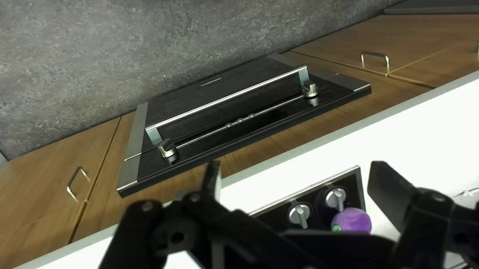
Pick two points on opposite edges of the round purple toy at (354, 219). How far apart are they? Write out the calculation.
True size ≈ 6.6 cm
Endpoints: (333, 218), (370, 220)
Apparent size = √((370 - 333)² + (220 - 218)²) = 37 px
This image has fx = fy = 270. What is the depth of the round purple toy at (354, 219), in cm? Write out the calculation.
Distance = focal length × true size / apparent size = 270 × 6.6 / 37 = 48.2 cm
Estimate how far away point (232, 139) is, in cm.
62.7
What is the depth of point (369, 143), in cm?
49.8
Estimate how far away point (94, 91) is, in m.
1.19
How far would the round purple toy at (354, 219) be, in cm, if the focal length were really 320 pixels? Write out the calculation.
Distance = focal length × true size / apparent size = 320 × 6.6 / 37 = 57.1 cm
